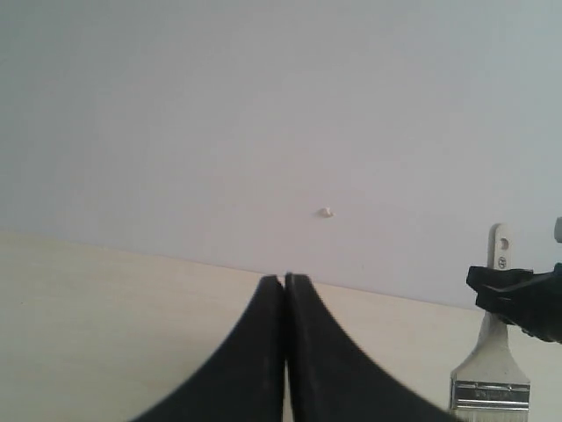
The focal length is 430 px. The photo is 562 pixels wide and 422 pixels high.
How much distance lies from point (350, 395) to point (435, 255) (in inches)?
30.75

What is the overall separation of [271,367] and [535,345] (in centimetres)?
80.0

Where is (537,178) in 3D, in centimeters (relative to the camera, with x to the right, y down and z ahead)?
(44.1, -2.3, 74.6)

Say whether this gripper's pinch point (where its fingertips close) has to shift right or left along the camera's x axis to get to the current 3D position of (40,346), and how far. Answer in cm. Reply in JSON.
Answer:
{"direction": "left", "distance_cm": 27.6}

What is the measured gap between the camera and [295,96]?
2.356 ft

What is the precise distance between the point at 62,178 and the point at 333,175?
0.473m

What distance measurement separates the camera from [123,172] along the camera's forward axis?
2.493 feet

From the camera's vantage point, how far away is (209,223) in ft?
2.578

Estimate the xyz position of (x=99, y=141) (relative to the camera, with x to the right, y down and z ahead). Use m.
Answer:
(-0.307, -0.086, 0.743)

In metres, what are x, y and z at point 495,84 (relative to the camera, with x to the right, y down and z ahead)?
(0.350, -0.172, 0.706)

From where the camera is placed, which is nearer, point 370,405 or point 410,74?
point 370,405

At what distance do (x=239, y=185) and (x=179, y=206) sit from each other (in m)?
0.115

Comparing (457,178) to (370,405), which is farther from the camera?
(457,178)

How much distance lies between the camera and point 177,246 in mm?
799

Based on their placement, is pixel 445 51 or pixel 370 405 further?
pixel 445 51

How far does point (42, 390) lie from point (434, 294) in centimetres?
64.6

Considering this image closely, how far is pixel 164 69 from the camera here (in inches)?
27.87

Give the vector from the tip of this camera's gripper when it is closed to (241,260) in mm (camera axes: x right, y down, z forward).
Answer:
(-73, 97, 685)

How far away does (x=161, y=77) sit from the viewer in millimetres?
712

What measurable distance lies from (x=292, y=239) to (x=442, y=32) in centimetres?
42.3

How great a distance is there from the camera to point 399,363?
1.955ft

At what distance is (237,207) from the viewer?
0.776 meters

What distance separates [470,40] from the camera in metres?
0.687

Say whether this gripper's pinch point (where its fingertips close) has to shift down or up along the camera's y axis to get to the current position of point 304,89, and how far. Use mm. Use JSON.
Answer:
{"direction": "up", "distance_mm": 201}

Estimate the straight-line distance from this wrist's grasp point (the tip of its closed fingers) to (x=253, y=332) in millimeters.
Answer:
35
